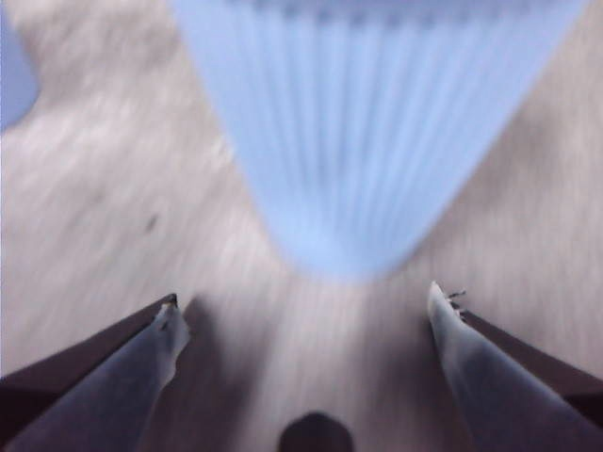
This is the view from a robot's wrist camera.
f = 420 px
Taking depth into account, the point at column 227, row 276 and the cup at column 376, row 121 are 0.09 m apart.
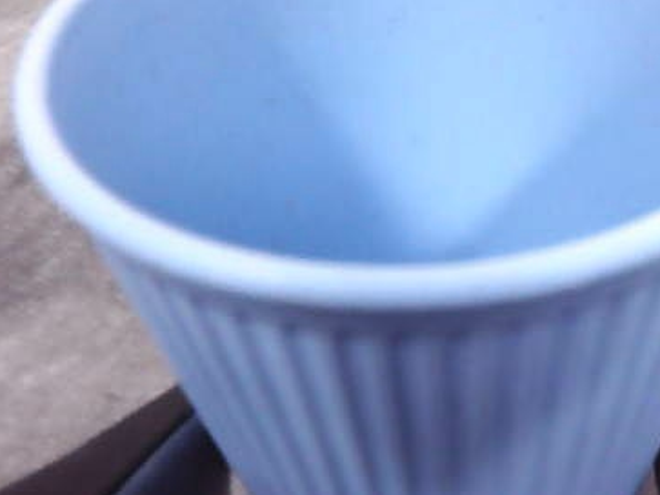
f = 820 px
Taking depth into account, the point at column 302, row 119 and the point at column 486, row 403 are 0.07 m apart.
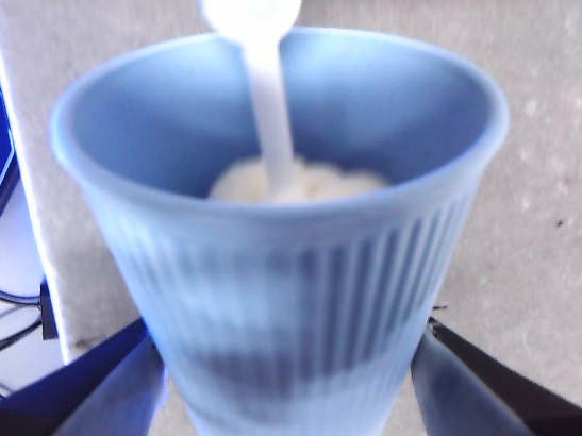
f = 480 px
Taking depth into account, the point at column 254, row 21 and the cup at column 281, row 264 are 0.07 m apart.
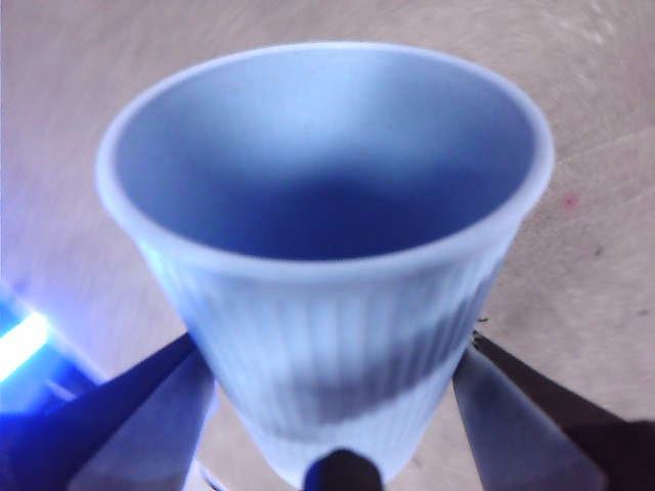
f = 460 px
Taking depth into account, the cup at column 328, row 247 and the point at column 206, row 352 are 0.06 m apart.
